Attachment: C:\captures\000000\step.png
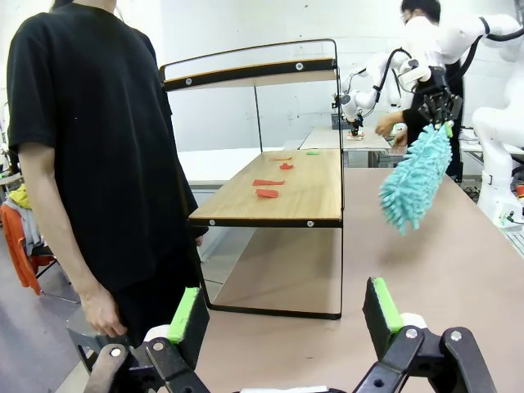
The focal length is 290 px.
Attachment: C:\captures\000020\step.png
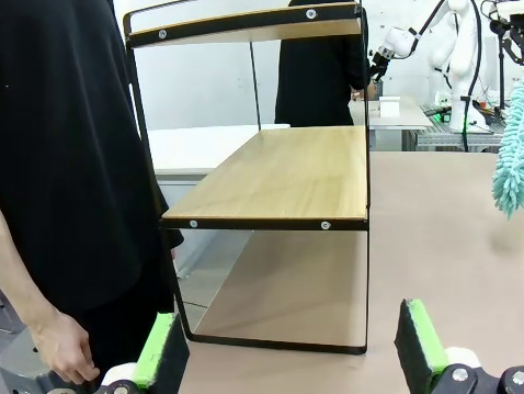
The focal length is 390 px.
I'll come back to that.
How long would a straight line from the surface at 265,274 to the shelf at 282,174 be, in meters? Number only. 0.173
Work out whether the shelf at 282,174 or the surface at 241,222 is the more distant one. shelf at 282,174
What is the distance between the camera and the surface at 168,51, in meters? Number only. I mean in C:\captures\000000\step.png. 1.895
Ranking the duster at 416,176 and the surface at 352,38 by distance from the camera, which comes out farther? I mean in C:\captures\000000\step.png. surface at 352,38
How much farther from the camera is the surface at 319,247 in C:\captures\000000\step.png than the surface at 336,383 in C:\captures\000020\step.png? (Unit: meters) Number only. 0.240
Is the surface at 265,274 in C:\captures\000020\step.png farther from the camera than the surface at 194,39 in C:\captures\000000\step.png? no
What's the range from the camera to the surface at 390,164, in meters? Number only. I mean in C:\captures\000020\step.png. 0.977
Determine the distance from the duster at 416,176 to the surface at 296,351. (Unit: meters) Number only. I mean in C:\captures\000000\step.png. 0.346
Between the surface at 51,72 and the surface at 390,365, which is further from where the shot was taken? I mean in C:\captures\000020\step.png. surface at 51,72
